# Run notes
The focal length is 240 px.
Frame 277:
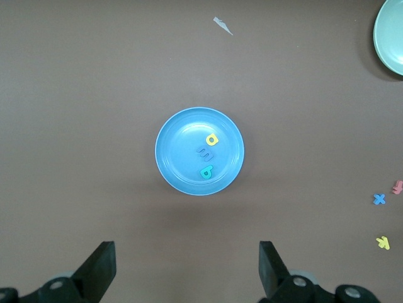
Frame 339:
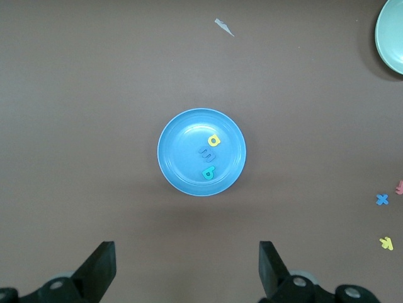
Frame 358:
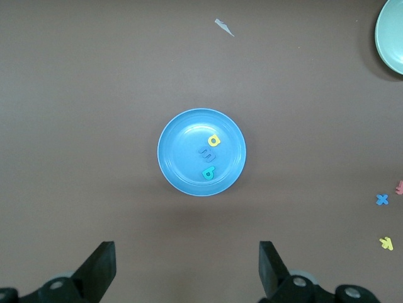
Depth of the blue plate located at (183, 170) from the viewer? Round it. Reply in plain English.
The range from the camera to the blue plate located at (183, 170) is 0.56m.
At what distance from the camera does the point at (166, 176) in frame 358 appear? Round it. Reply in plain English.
By my estimate, the point at (166, 176) in frame 358 is 0.55m from the camera.
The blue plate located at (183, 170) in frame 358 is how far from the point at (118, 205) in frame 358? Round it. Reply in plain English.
Measured point to point, the point at (118, 205) in frame 358 and the blue plate located at (183, 170) in frame 358 are 0.18m apart.
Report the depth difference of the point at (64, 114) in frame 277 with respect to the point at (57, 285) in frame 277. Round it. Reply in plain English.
The point at (64, 114) in frame 277 sits deeper in the scene than the point at (57, 285) in frame 277, by 0.45m.
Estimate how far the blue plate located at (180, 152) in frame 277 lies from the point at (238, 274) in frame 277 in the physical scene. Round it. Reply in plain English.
Going straight from the point at (238, 274) in frame 277 to the blue plate located at (180, 152) in frame 277 covers 0.33m.
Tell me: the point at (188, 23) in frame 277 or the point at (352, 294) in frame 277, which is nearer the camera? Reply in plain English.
Depth-wise, of the point at (188, 23) in frame 277 and the point at (352, 294) in frame 277, the nearer is the point at (352, 294) in frame 277.
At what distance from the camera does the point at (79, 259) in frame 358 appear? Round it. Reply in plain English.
The scene depth at the point at (79, 259) in frame 358 is 0.60m.
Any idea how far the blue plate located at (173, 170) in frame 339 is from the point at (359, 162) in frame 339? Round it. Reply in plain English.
Measured in 3D, the distance from the blue plate located at (173, 170) in frame 339 to the point at (359, 162) in frame 339 is 0.44m.
